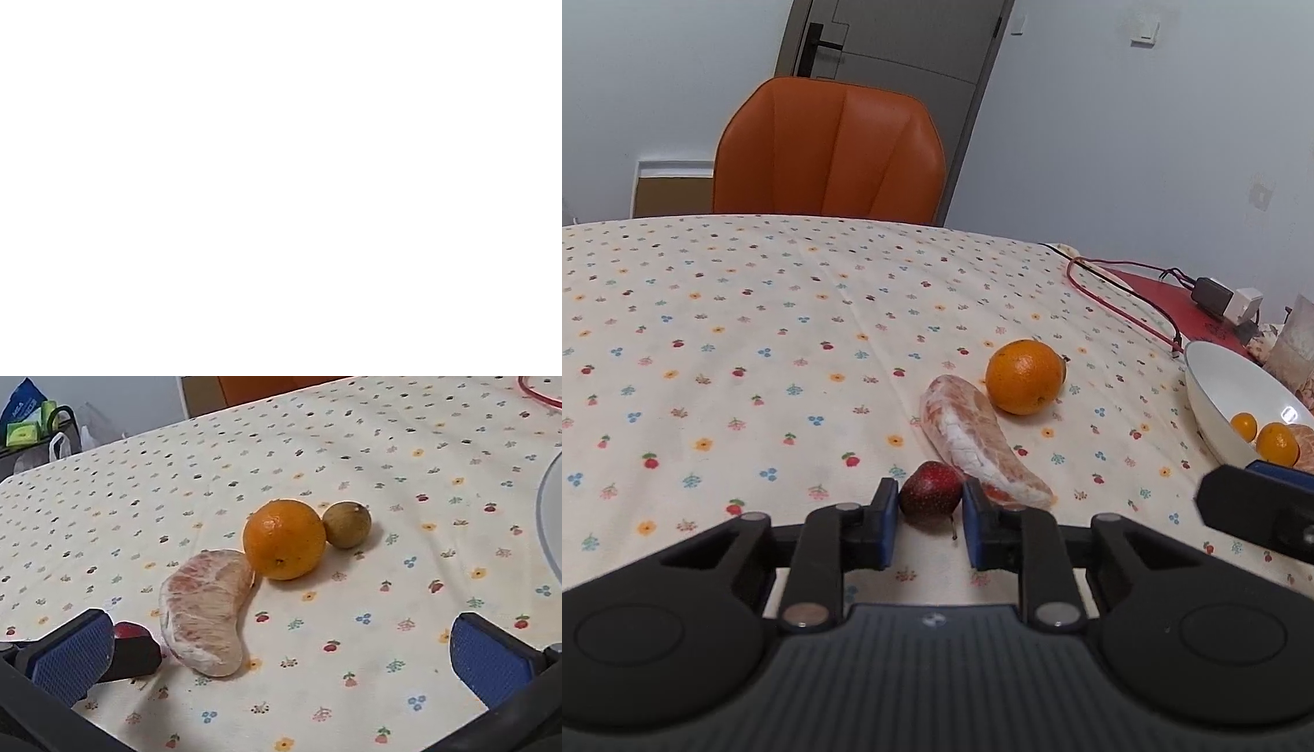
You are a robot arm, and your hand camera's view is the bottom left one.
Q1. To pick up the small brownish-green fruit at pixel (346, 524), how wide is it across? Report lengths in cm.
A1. 2.6 cm

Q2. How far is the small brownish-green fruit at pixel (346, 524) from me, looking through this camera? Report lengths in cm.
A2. 28.3 cm

